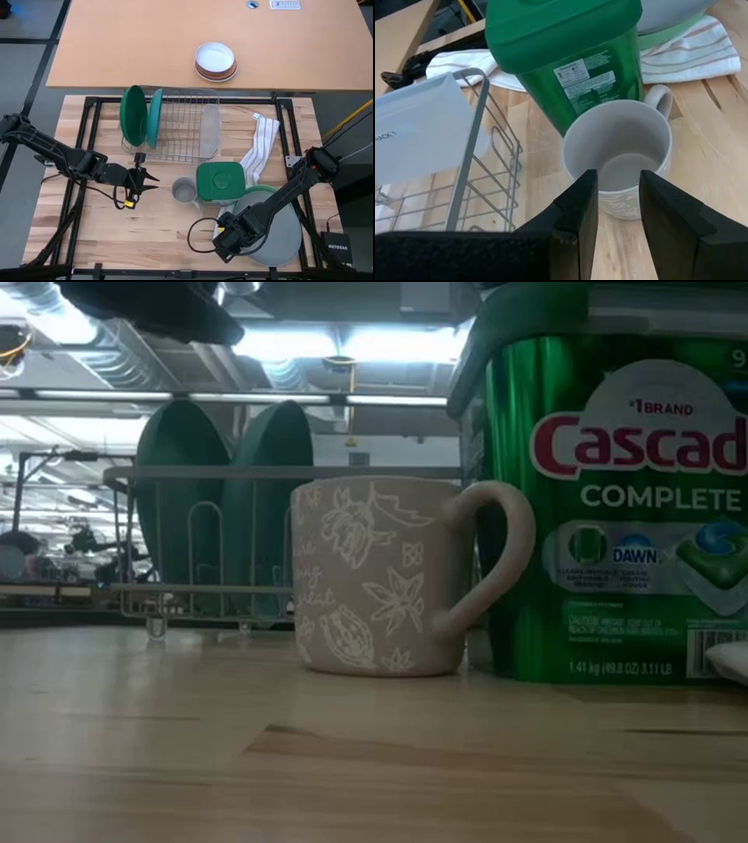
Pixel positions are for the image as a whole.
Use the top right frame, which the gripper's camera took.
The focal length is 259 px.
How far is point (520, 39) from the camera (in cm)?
20.1
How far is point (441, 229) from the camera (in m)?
0.352
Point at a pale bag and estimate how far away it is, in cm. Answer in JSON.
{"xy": [402, 136], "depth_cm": 28.8}
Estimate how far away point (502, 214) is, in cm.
30.7
